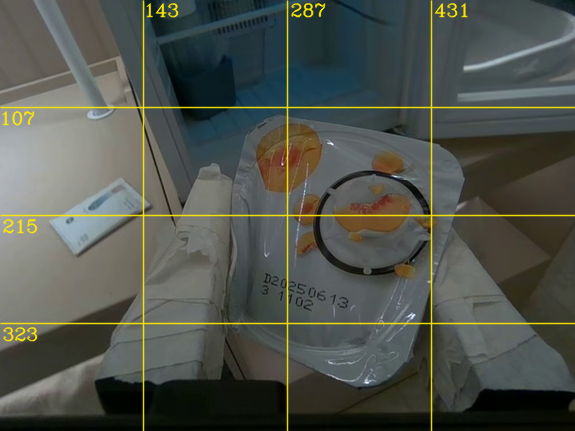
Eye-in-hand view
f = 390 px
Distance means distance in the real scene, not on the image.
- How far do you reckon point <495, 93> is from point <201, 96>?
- 16.9 inches or so.
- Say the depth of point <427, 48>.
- I'd say 19.3 inches.
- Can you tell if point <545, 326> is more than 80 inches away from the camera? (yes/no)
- No.
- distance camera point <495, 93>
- Its depth is about 22.2 inches.
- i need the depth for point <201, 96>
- It's about 23.0 inches away.
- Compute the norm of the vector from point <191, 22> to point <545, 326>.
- About 59.7 inches apart.
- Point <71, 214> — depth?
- Somewhere near 22.6 inches.
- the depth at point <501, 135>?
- It's roughly 23.9 inches from the lens.
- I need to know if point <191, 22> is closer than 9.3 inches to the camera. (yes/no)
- No.
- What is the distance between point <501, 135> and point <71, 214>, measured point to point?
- approx 26.2 inches
